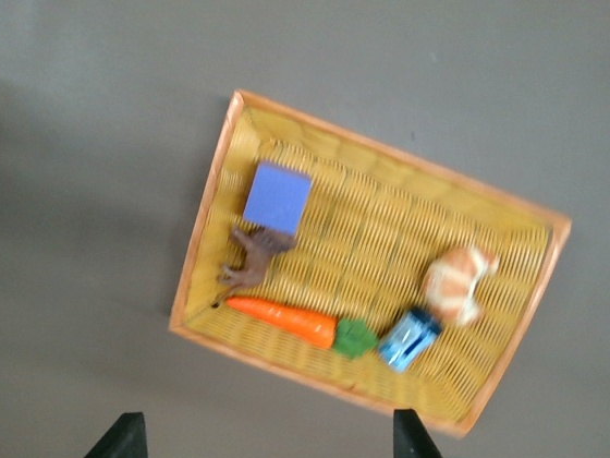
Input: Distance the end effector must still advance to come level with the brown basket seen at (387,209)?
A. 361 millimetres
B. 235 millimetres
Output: A
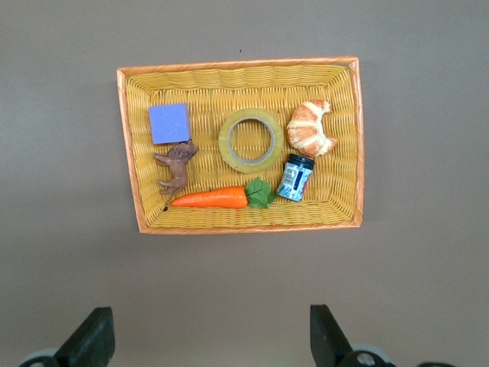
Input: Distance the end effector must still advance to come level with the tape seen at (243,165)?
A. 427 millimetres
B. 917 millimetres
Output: A
